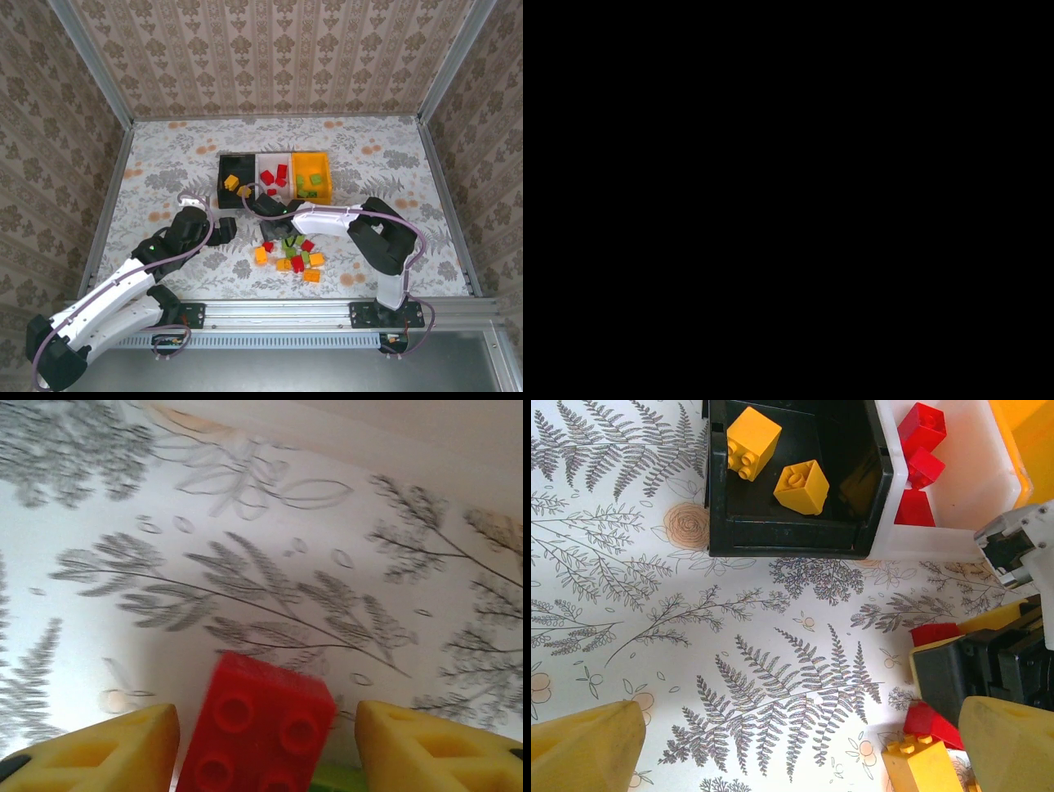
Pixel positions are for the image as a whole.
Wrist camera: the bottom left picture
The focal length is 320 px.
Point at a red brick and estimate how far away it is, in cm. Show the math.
Position in the image: (257, 727)
Edges: (198, 719), (318, 758)
Apparent size = sqrt((318 - 198)**2 + (758 - 719)**2) = 126 px
True size ~ 3.0 cm
Distance from the camera = focal length * true size / apparent size = 320 * 3.0 / 126 = 7.6 cm
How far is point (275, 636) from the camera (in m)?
0.10
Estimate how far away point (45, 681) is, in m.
0.10
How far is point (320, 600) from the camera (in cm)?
9.5
